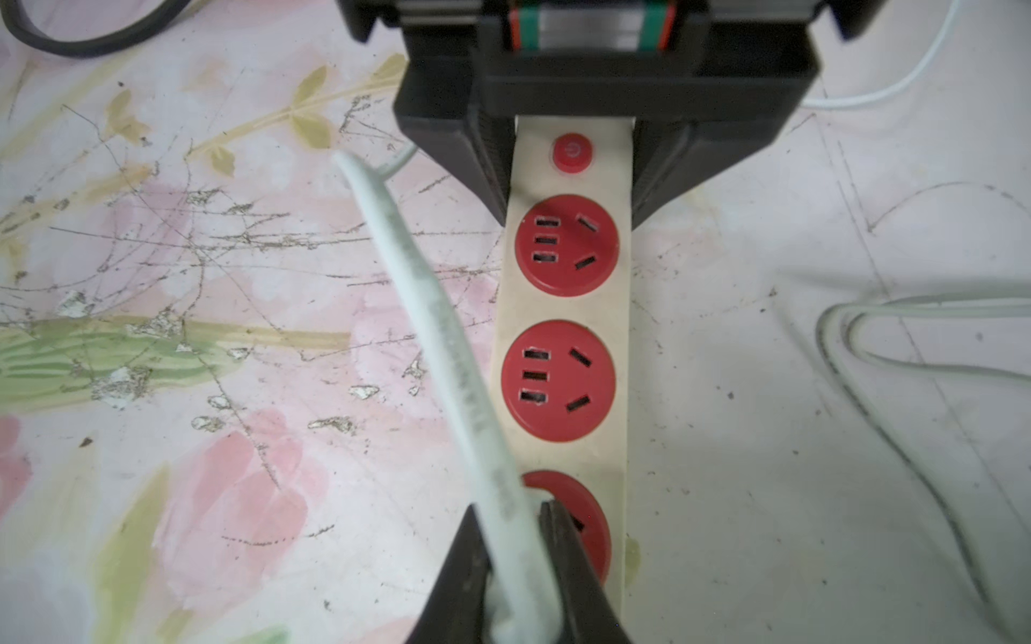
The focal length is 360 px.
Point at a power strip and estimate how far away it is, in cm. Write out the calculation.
Pixel: (556, 381)
Opposite edges: (491, 364), (627, 367)
Span in the image = sqrt((627 - 491)^2 + (367 - 364)^2) = 136 px
True span: about 4.3 cm
Depth = focal length * true span / span in the image = 360 * 4.3 / 136 = 11.4 cm
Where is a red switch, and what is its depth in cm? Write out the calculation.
Pixel: (574, 151)
Opposite edges: (552, 153), (592, 153)
Span in the image = 592 - 552 = 40 px
True span: about 1.5 cm
Depth = focal length * true span / span in the image = 360 * 1.5 / 40 = 13.5 cm
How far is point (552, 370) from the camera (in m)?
0.11
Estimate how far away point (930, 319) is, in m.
0.14
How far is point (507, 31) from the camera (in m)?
0.07
